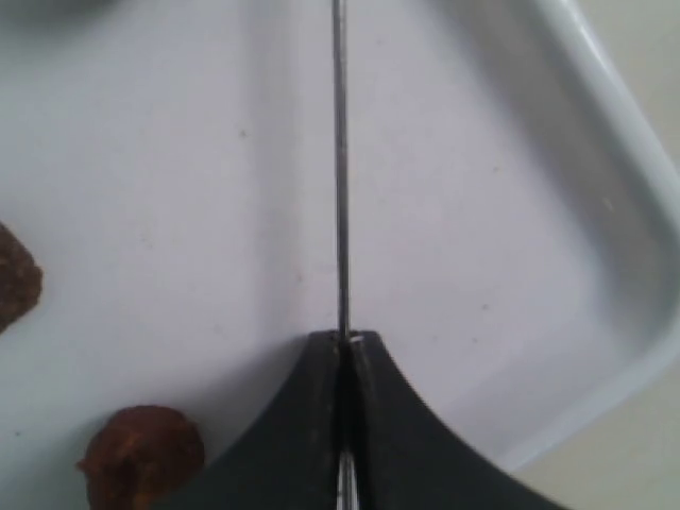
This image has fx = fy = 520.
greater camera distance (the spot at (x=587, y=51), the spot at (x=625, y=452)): spot at (x=625, y=452)
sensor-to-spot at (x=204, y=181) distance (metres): 0.111
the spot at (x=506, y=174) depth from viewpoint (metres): 0.114
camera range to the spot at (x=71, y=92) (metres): 0.105
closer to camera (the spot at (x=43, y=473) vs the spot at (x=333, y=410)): spot at (x=333, y=410)
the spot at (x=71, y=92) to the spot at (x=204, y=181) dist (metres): 0.030
